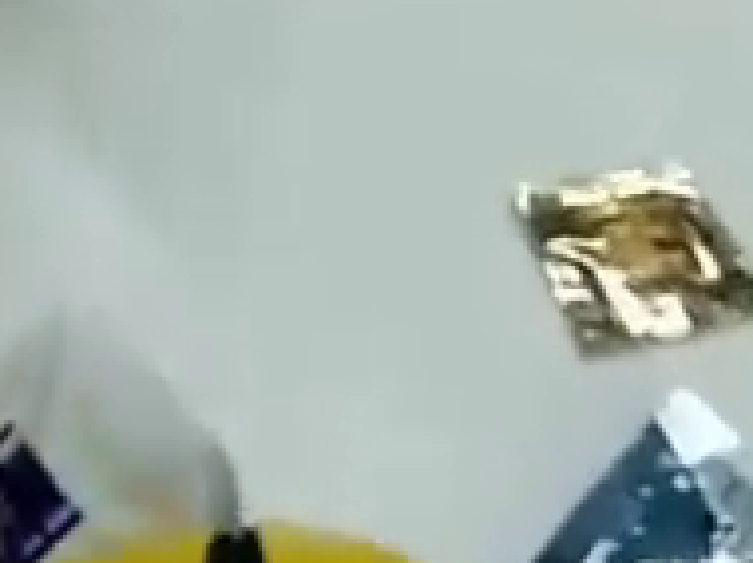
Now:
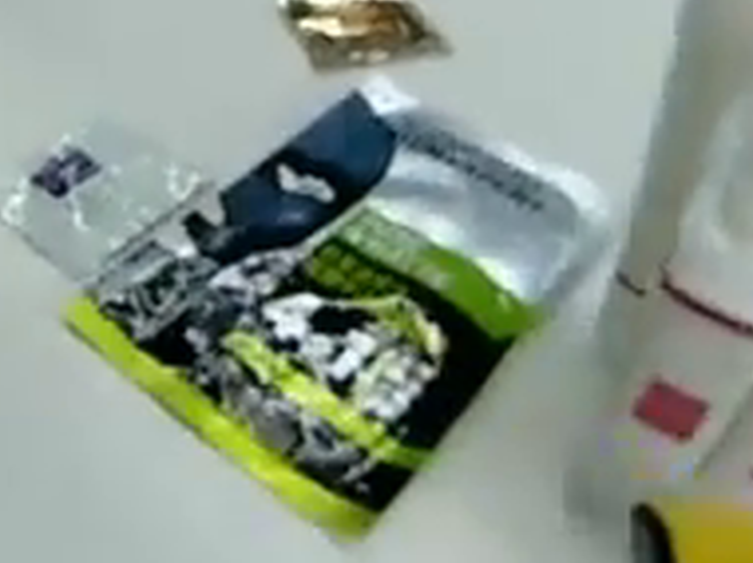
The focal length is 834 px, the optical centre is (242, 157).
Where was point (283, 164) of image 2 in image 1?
out of view
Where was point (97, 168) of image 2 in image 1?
hidden
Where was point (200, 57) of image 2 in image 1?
[395, 316]
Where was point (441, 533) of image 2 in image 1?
out of view
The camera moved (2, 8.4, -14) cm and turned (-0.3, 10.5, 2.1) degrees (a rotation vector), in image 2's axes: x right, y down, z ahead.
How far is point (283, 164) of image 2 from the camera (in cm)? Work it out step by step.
In image 1: out of view, so can't triangulate
Estimated depth ≈ 29.4 cm
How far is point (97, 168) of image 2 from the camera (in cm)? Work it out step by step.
In image 1: hidden, so can't triangulate
Estimated depth ≈ 30.3 cm
